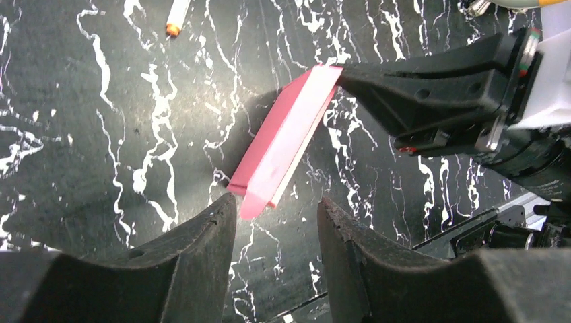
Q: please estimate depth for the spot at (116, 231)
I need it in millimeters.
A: Maybe 255 mm.
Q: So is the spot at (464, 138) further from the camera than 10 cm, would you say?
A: Yes
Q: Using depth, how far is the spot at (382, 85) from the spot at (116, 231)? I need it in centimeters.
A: About 25.3 cm apart.
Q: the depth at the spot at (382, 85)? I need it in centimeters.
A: That's 21.8 cm.
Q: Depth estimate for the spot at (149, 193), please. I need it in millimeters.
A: It's 266 mm away.
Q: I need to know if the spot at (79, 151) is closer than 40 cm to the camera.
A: Yes
